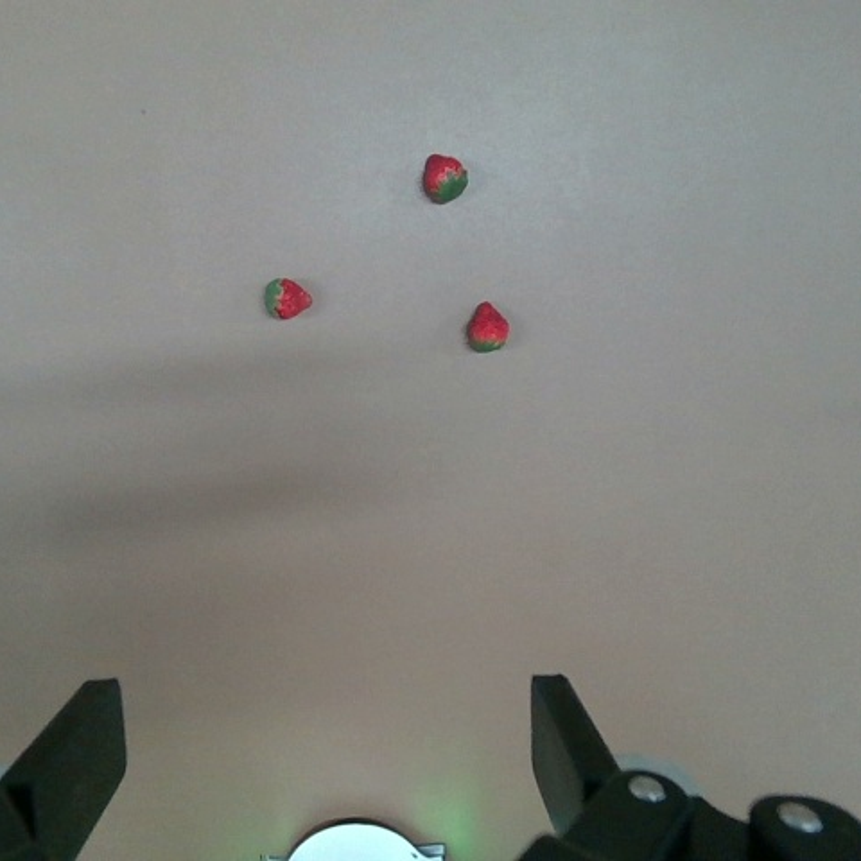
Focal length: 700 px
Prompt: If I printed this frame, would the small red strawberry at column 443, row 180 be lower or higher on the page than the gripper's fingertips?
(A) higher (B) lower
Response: A

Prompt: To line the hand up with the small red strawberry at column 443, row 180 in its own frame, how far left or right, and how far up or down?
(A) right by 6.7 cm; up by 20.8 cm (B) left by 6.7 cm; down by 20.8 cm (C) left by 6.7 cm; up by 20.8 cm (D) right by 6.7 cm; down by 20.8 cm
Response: A

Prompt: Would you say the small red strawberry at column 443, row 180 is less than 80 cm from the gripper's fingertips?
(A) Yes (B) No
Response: A

